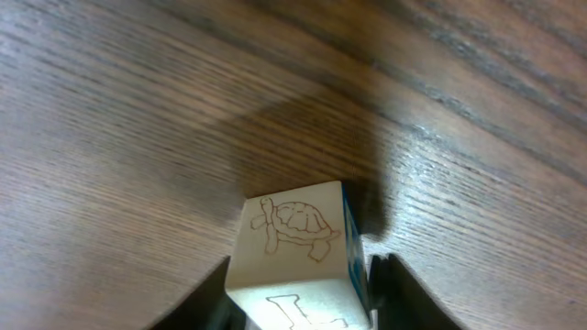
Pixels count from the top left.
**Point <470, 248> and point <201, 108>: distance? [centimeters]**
9.8 cm

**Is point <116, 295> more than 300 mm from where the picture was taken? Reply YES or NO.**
NO

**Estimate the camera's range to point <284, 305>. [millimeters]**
73 mm

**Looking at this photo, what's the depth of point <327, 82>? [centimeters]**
6.7 cm

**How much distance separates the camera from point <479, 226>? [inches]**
3.7 in

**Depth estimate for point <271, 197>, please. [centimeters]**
8.9 cm

